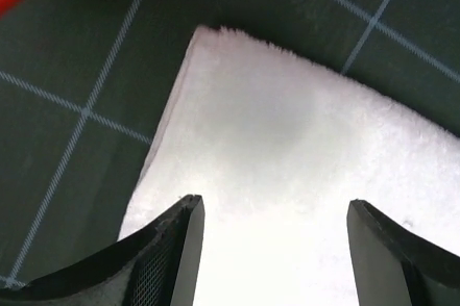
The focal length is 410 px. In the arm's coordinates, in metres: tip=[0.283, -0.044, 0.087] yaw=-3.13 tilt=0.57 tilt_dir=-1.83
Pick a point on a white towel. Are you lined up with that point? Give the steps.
White towel: at (266, 133)
Where the gripper would land: (254, 150)
Offset right in the picture ≈ 0.006 m
Offset up in the picture ≈ 0.009 m
Picture right, in the arm's axes = (cos(yaw), sin(yaw)) = (cos(-3.13), sin(-3.13)) = (-1.000, -0.012)
Picture up, in the arm's axes = (-sin(yaw), cos(yaw)) = (0.012, -1.000)
Move = offset right * picture right + offset up * picture up = 0.006 * (-1.000, -0.012) + 0.009 * (0.012, -1.000) = (-0.006, -0.009) m
Goal = tip + move = (0.283, -0.044) + (-0.006, -0.009) = (0.277, -0.053) m
Length of the move = sqrt((-0.006)^2 + (-0.009)^2) = 0.011 m
Lined up (within 0.02 m)? 0.011 < 0.02, so yes
